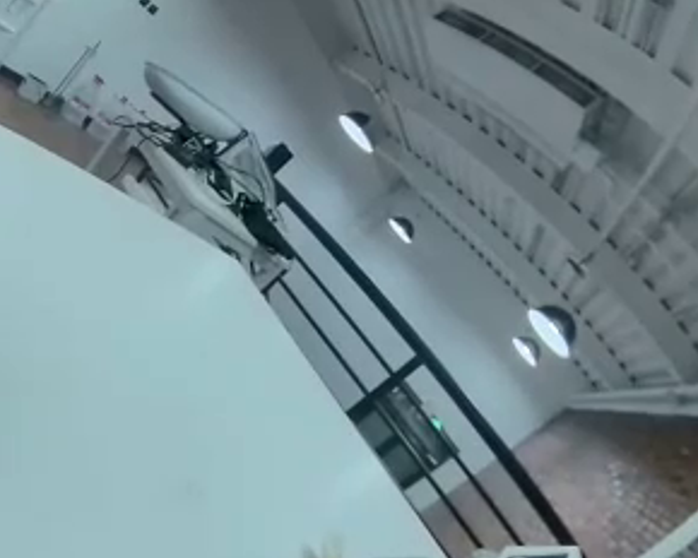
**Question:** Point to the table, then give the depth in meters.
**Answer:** column 90, row 410, 0.2 metres

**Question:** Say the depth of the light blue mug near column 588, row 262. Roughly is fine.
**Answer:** I can't find the light blue mug in this picture.

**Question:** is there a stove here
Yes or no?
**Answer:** no

